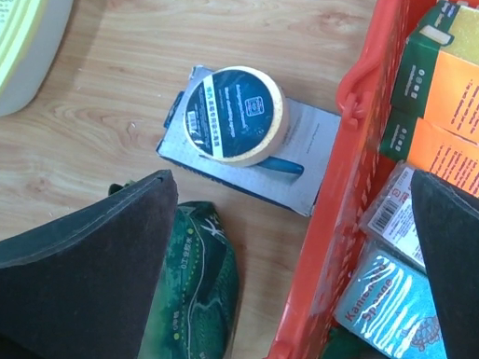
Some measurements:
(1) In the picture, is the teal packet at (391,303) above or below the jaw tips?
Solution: below
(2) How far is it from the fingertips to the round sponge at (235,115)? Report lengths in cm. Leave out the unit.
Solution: 27.1
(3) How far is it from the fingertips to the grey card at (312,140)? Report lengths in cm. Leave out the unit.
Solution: 28.8
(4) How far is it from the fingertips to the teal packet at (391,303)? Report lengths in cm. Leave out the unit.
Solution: 22.7
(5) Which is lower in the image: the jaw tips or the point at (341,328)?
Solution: the point at (341,328)
